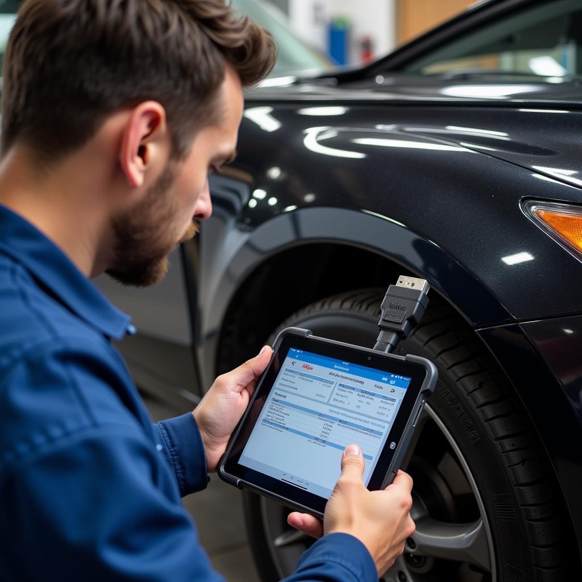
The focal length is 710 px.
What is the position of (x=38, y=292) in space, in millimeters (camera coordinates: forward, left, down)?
(568, 201, 2)

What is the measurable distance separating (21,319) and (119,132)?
0.64 feet

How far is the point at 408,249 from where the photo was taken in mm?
925

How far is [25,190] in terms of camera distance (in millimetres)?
618

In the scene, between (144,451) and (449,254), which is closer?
(144,451)

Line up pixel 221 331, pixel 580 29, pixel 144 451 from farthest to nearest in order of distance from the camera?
pixel 580 29
pixel 221 331
pixel 144 451

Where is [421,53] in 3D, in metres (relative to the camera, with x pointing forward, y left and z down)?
(1.78, -0.32, -0.59)

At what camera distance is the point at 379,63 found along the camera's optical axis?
70.0 inches

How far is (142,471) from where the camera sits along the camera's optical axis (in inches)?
20.9

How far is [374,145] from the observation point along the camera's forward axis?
104 cm

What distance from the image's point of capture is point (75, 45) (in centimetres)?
62

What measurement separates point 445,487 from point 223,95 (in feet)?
1.99

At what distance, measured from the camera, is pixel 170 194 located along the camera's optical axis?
680 millimetres

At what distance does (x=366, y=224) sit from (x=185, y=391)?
66 centimetres

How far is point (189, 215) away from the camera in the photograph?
0.72 metres

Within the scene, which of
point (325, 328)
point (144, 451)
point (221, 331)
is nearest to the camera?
point (144, 451)

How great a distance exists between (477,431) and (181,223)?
17.3 inches

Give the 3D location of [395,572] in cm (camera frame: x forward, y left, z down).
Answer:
(100, -15, 39)

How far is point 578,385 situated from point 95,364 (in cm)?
53

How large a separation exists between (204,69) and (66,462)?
392 mm

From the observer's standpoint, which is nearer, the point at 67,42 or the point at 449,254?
the point at 67,42

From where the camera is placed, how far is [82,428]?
0.50 metres

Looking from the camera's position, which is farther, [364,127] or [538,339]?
[364,127]
